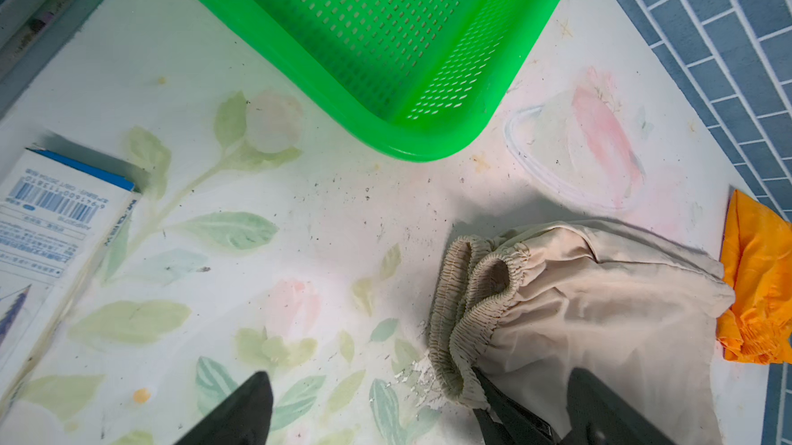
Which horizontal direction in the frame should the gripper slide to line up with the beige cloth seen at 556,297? right
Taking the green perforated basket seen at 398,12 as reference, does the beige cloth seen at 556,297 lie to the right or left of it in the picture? right
